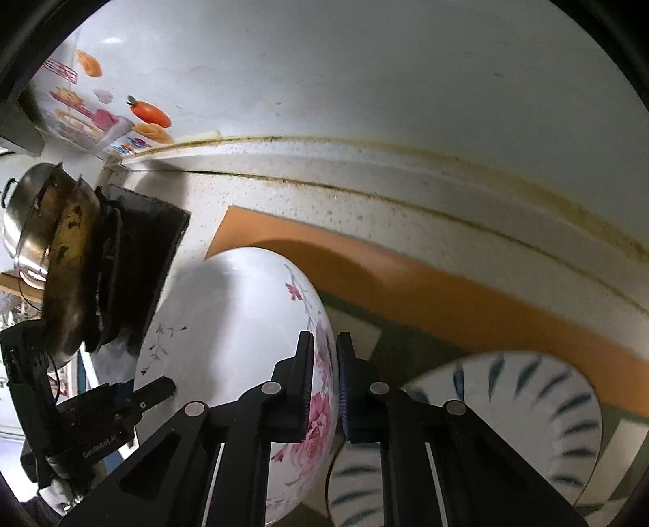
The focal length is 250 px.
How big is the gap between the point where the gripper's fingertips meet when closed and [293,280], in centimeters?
4.2

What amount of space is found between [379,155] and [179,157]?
0.837 ft

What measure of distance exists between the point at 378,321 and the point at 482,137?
0.390 feet

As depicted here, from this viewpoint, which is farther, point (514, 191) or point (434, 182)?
point (434, 182)

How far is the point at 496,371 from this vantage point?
0.112 m

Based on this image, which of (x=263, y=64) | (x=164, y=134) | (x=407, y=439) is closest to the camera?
(x=407, y=439)

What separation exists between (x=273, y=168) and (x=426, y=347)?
0.176 meters

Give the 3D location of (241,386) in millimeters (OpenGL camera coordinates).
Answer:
(-62, -81, -167)

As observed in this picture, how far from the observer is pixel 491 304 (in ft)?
0.404

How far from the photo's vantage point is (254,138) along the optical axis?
6.95 inches

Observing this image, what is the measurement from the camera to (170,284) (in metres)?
0.250

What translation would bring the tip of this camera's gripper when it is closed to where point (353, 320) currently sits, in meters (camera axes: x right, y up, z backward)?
(0.017, 0.008, -0.027)

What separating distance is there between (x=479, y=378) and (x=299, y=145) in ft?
0.609

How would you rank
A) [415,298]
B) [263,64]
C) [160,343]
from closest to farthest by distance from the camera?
[263,64]
[415,298]
[160,343]

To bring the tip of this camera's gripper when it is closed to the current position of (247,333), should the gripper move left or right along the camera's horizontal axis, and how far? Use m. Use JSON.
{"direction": "left", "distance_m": 0.057}

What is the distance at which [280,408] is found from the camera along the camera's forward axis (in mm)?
70

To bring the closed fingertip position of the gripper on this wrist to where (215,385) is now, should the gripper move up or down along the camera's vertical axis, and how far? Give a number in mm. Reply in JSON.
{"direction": "down", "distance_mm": 52}

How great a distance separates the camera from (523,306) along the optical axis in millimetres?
114

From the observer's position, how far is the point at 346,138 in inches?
5.45

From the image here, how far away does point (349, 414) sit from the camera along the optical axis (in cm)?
6.8

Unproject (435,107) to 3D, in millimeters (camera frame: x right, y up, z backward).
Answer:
(49, 75, -85)

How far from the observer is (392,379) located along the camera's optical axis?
0.139 metres

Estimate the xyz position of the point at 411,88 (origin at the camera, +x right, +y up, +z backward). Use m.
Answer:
(0.037, 0.080, -0.080)

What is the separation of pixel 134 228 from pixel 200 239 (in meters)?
0.216

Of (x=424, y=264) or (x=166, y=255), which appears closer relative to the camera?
(x=424, y=264)

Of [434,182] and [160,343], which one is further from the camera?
[160,343]

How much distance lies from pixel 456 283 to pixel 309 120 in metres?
0.134
